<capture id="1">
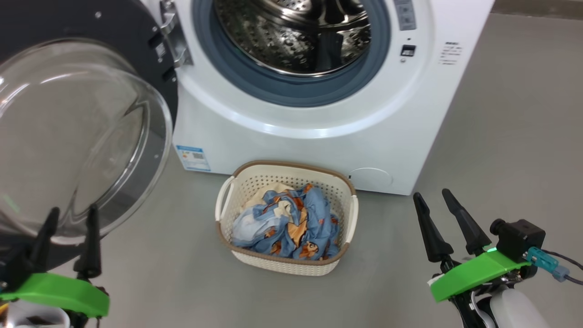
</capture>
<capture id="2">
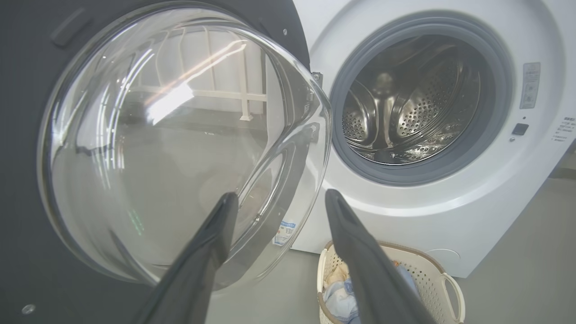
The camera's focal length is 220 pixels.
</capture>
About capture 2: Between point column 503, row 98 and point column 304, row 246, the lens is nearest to point column 503, row 98.
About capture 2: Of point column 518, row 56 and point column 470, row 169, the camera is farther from point column 470, row 169.
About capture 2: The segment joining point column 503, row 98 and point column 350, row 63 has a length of 11 inches.
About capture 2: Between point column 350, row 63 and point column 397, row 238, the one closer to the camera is point column 350, row 63.
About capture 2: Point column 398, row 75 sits 26 inches from the camera.
